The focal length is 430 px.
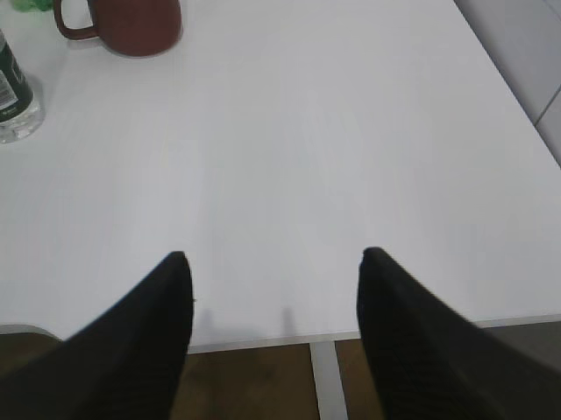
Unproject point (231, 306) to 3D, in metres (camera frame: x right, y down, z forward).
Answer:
(-0.033, 0.074, 0.283)

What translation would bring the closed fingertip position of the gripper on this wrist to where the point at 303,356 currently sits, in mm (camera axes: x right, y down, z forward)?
(14, 76, 147)

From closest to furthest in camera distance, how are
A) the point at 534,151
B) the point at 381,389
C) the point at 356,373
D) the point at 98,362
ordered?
1. the point at 98,362
2. the point at 381,389
3. the point at 356,373
4. the point at 534,151

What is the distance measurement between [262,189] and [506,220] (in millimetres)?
185

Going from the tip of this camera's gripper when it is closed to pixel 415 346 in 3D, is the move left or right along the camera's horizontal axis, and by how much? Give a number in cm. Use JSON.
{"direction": "right", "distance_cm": 2.6}

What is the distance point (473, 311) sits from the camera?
0.284 meters

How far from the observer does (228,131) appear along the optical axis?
373 millimetres

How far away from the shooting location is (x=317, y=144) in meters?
0.366

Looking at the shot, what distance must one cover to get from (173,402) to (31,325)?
21.8 centimetres

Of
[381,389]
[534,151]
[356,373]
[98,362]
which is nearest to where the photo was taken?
[98,362]

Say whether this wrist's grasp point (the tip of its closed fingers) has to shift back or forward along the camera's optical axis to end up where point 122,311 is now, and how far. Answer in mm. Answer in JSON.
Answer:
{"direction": "back", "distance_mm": 34}

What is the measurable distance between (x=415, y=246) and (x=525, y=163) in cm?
13.1

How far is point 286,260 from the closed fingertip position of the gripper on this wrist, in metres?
0.183

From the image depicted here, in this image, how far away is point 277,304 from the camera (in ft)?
0.932

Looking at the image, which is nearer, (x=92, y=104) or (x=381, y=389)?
(x=381, y=389)

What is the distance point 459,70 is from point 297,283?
0.915 ft

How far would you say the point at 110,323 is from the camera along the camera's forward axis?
0.271ft

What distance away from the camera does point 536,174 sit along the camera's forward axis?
1.151 feet

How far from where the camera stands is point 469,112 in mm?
391

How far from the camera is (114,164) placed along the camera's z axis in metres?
0.349

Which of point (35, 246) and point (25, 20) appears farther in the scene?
point (25, 20)

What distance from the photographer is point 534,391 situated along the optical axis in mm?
59

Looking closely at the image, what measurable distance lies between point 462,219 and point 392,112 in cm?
11.9

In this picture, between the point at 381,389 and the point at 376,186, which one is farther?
the point at 376,186

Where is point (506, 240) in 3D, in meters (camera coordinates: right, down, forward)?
(0.163, 0.034, 0.315)

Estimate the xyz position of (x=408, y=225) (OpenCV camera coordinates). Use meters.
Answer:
(0.093, 0.023, 0.321)

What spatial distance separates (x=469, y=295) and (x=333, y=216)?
0.348ft
